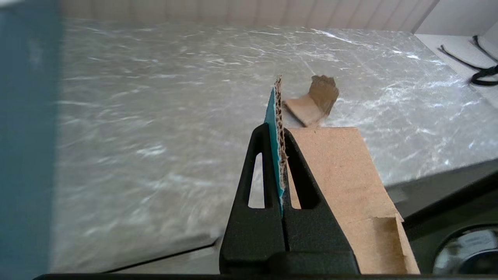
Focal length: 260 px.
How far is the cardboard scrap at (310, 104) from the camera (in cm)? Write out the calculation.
Real size ≈ 10.3 cm
Edges: (296, 117), (335, 84)
Apparent size = √((335 - 296)² + (117 - 84)²) = 51 px
Distance from the camera = focal length × real size / apparent size = 260 × 10.3 / 51 = 52.5 cm
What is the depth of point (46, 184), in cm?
29.7
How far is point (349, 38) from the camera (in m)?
0.770
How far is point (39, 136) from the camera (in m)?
0.295
